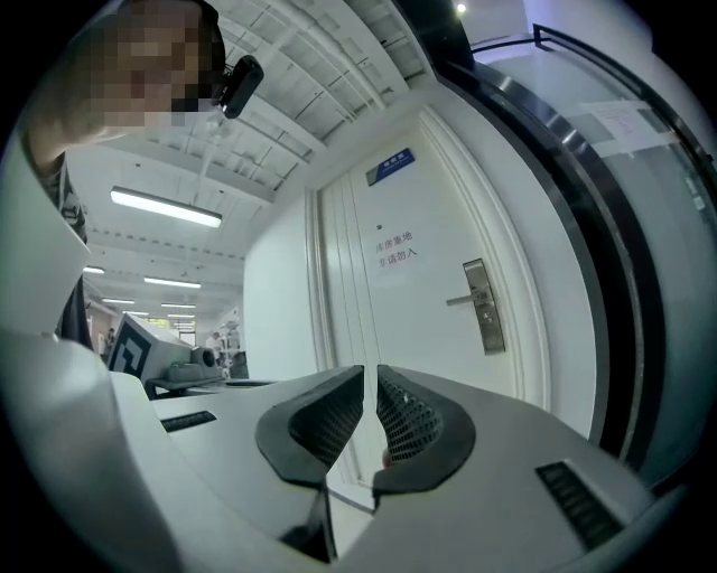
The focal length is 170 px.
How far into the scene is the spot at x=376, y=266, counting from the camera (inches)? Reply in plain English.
Relative to the camera, the spot at x=376, y=266 sits at a depth of 30.7 inches.
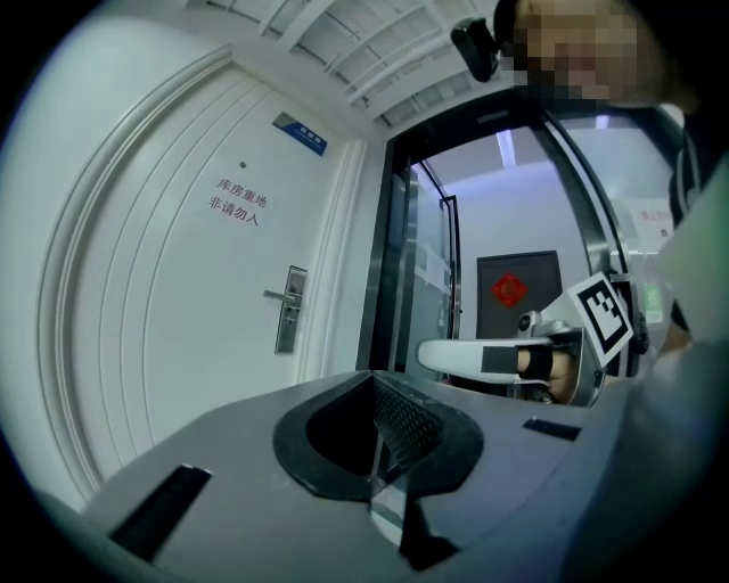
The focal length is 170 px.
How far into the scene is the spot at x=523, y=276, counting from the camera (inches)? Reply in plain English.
Relative to the camera, the spot at x=523, y=276 sits at a depth of 99.4 inches.
